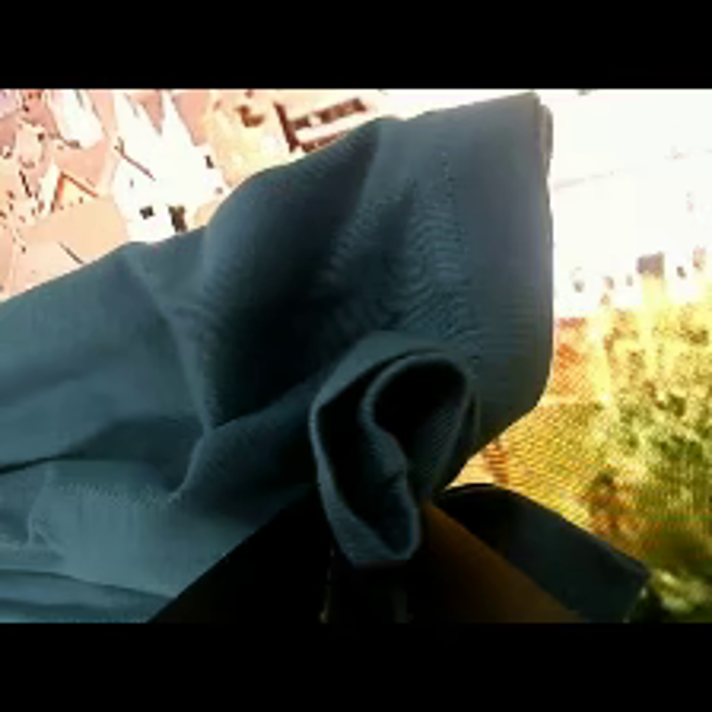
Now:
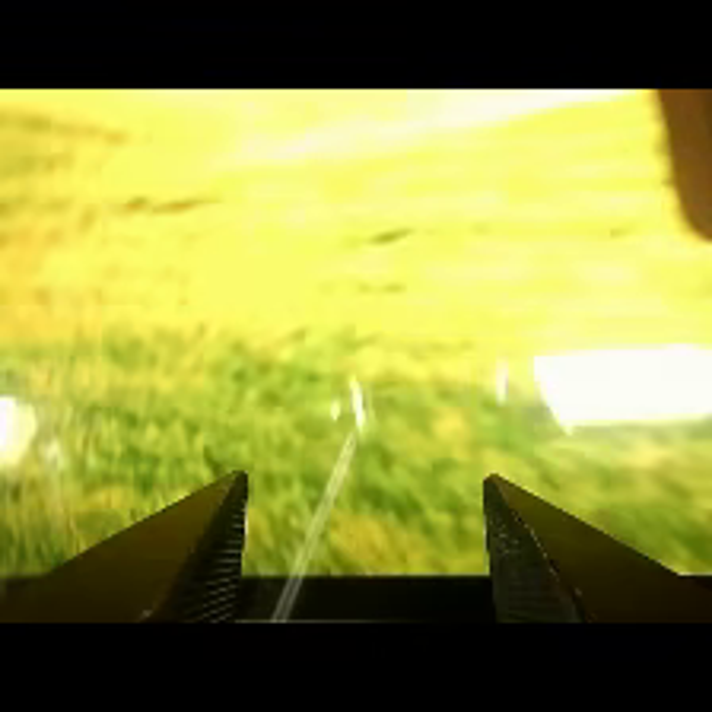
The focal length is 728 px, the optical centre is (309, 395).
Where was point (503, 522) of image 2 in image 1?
on the gripper
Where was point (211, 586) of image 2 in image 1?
on the gripper
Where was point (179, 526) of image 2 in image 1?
on the gripper
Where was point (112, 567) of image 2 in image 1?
on the gripper
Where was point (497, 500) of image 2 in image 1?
on the gripper
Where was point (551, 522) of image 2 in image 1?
on the gripper
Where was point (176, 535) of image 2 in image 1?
on the gripper
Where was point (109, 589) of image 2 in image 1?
on the gripper
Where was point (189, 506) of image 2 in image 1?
on the gripper
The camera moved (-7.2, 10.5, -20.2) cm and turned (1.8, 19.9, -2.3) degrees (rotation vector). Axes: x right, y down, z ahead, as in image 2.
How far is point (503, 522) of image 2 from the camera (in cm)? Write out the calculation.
In image 1: it moves with the camera, so can't triangulate
Depth by eye ≈ 15.8 cm
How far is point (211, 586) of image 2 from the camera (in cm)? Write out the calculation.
In image 1: it moves with the camera, so can't triangulate
Depth by eye ≈ 14.3 cm
